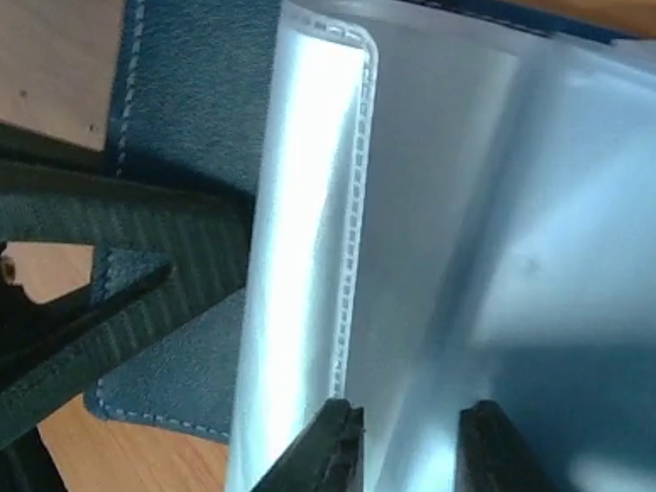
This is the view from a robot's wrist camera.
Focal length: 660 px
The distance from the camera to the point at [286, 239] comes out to 9.9 centimeters.
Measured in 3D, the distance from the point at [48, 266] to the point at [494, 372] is 23.2 centimeters.
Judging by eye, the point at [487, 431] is 7.9 centimeters from the camera.
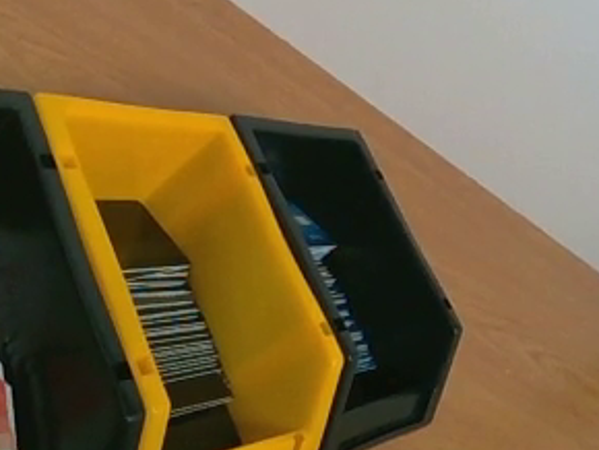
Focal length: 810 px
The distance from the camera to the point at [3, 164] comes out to 32.2 centimeters.
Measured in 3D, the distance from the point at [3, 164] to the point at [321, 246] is 23.7 centimeters.
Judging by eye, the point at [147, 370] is 29.4 centimeters from the camera.
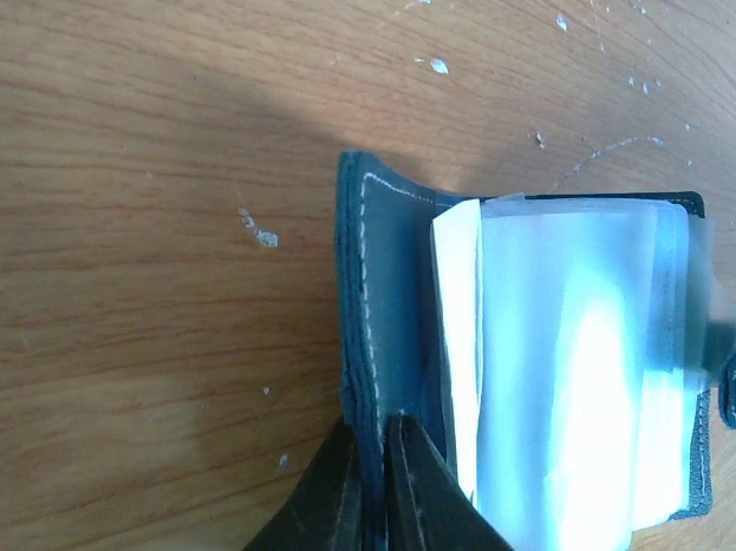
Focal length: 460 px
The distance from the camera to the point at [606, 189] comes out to 18.4 centimeters.
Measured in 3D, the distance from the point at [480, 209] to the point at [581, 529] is 9.0 centimeters.
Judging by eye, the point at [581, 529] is 12.2 centimeters from the camera.
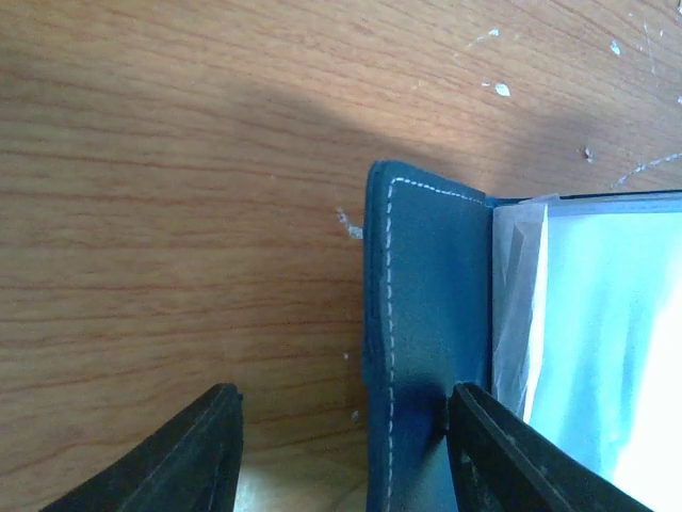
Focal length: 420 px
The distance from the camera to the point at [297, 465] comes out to 10.6 centimeters.
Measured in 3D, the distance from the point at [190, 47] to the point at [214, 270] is 5.0 centimeters.
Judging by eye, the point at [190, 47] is 9.3 centimeters from the camera.
